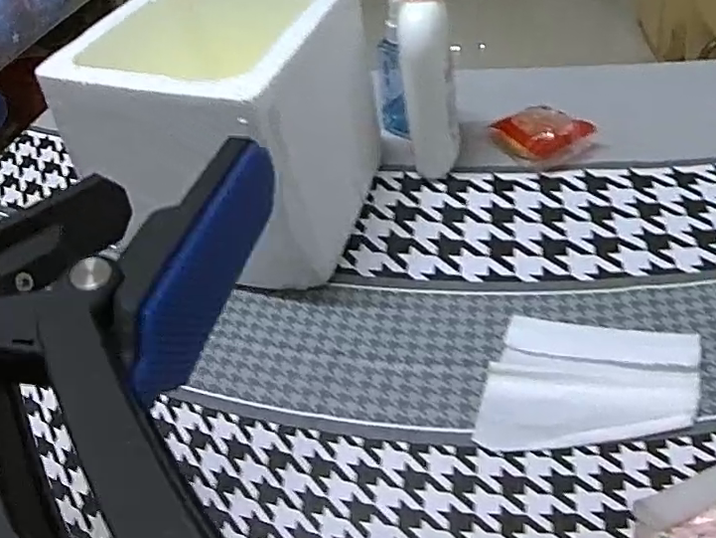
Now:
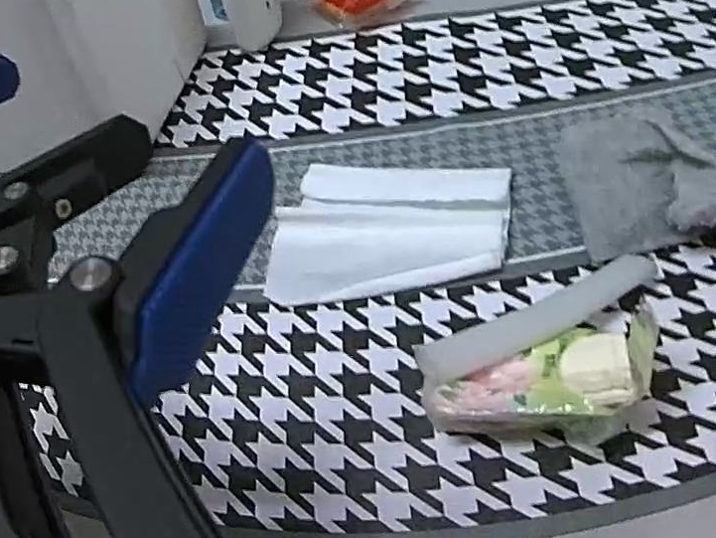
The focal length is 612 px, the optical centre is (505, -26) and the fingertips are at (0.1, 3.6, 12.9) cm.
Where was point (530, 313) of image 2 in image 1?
out of view
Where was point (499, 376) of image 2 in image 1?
[701, 522]
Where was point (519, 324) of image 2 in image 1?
[715, 479]
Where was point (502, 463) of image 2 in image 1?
out of view
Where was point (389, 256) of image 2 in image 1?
[594, 412]
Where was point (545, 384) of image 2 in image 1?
out of view
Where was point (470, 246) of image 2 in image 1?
[667, 407]
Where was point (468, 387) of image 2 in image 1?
[678, 532]
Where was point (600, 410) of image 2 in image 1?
out of view
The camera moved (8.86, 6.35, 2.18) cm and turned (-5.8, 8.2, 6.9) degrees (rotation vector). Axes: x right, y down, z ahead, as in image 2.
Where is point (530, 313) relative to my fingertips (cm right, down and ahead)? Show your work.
In image 1: out of view, so can't triangulate
Depth by eye ≈ 21.7 cm
Right of the camera ≈ 1.0 cm
Down from the camera ≈ 13.5 cm
From the fingertips = (right, down, depth) - fingertips = (1.0, 13.5, 21.7) - (0.1, 3.6, 12.9) = (0.9, 9.9, 8.8) cm
Between the fingers? no
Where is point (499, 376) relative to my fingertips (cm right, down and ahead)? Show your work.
In image 1: (701, 522)
Lens distortion: too large to triangulate
Depth by eye ≈ 18.8 cm
Right of the camera ≈ -0.2 cm
Down from the camera ≈ 14.6 cm
From the fingertips = (right, down, depth) - fingertips = (-0.2, 14.6, 18.8) - (0.1, 3.6, 12.9) = (-0.3, 11.0, 5.9) cm
Between the fingers? no
